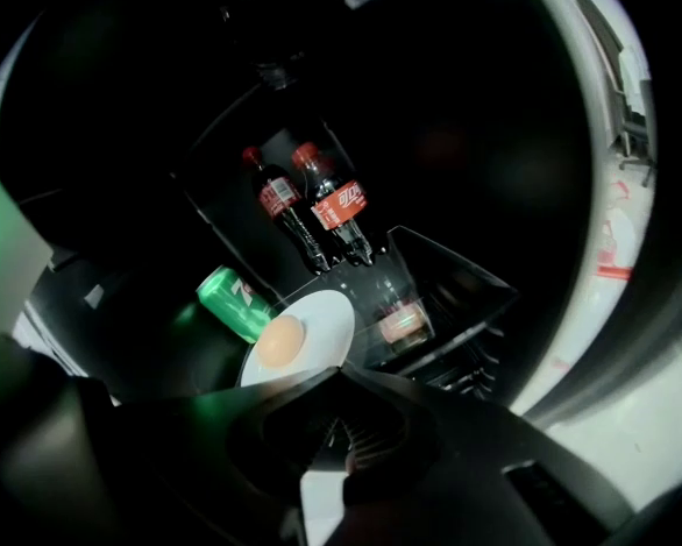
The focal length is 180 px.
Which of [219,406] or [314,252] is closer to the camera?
[219,406]

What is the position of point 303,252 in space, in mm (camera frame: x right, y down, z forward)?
(-55, -31, 253)

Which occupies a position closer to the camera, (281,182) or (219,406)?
(219,406)

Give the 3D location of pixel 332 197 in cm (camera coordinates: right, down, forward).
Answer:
(-0.9, -7.5, 16.7)

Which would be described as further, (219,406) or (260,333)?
(260,333)

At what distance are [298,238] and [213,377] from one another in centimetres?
22.1

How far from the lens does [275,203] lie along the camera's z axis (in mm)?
227

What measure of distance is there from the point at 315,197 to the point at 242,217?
7.11 inches

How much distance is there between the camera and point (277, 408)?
0.058 m

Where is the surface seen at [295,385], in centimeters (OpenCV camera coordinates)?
(-2.4, 5.8, 7.9)

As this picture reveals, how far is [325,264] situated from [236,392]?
0.202 meters

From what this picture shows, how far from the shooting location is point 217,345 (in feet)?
0.657

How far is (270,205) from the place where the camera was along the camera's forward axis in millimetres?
229

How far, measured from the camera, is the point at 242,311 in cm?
20.4

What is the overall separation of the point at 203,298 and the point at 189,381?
0.103 metres

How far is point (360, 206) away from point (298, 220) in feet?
0.323

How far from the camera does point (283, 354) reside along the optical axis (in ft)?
0.489

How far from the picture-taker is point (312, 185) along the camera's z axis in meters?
0.169

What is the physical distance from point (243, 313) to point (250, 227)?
16.0cm

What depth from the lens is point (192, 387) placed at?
14.7 cm

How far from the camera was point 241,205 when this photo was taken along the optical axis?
268 mm
